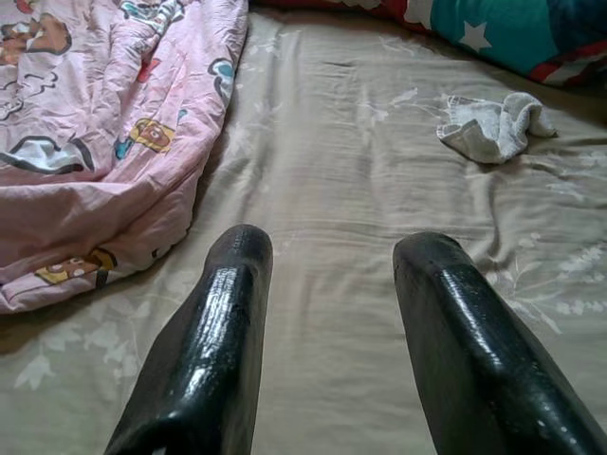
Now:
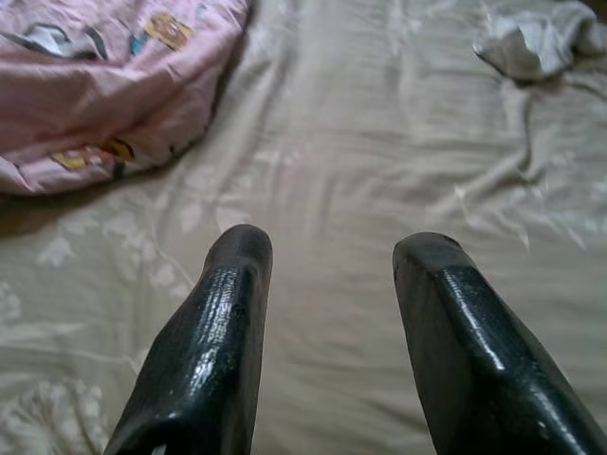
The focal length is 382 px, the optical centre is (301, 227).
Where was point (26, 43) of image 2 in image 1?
[14, 161]
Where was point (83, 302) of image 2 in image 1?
[60, 429]
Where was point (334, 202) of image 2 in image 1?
[313, 300]
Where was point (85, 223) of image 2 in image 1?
[67, 337]
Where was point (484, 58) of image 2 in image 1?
[447, 143]
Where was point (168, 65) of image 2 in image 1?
[150, 177]
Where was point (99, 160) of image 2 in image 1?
[82, 272]
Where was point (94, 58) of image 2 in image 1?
[80, 169]
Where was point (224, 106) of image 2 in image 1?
[205, 206]
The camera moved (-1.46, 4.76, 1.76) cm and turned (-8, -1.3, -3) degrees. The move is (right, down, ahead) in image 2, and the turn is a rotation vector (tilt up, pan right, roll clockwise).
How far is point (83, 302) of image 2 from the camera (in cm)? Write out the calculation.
Same point in image 1: (60, 429)
Lens distortion: small
Without the rotation = (60, 429) rotated by (8, 1.3, 3) degrees = (77, 351)
Shift in y = 351 − 302 = 49 px
Pixels from centre = 351 − 227 = 124 px
Depth = (focal length × move down − pixels from centre × move ahead) ÷ shift = (382 × 4.76 − 124 × 1.76) ÷ 49 = (1818.32 − 218.24) ÷ 49 = 1600.08 ÷ 49 = 32.7 cm
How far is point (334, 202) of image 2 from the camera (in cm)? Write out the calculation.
Same point in image 1: (313, 300)
Lens distortion: small
Without the rotation = (313, 300) rotated by (8, 1.3, 3) degrees = (319, 247)
Shift in y = 247 − 202 = 45 px
Pixels from centre = 247 − 227 = 20 px
Depth = (focal length × move down − pixels from centre × move ahead) ÷ shift = (382 × 4.76 − 20 × 1.76) ÷ 45 = (1818.32 − 35.2) ÷ 45 = 1783.12 ÷ 45 = 39.6 cm
